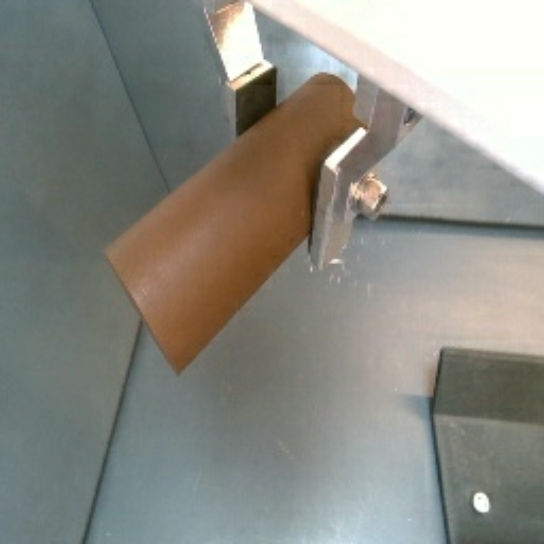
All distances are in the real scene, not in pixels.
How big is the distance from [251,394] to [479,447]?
17.4cm

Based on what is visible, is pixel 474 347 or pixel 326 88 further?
pixel 474 347

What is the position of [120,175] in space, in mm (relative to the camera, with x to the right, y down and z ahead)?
(-136, -69, 309)

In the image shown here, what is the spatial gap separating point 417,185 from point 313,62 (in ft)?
0.45

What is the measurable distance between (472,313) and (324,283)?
13.5cm

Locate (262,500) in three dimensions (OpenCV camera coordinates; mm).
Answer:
(-2, 123, 241)

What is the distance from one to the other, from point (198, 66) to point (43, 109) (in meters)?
0.14

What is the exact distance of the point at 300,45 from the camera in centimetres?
31.7

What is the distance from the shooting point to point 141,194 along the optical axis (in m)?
0.33

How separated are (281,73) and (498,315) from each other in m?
0.26

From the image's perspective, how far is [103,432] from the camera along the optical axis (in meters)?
0.25

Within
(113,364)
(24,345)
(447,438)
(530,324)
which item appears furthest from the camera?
(530,324)

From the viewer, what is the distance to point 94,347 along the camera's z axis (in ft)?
0.85

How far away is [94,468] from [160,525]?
0.06m

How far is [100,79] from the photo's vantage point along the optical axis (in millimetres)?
314

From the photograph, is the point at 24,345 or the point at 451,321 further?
the point at 451,321

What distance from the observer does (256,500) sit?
241 mm

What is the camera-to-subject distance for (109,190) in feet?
0.98

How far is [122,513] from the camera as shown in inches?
9.40

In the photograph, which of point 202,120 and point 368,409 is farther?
point 202,120

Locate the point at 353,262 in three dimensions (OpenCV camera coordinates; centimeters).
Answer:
(8.6, -0.9, 32.4)

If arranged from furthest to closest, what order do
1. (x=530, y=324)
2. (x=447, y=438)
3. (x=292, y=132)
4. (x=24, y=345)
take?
(x=530, y=324) → (x=447, y=438) → (x=24, y=345) → (x=292, y=132)

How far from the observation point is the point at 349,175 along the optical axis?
11.9 cm
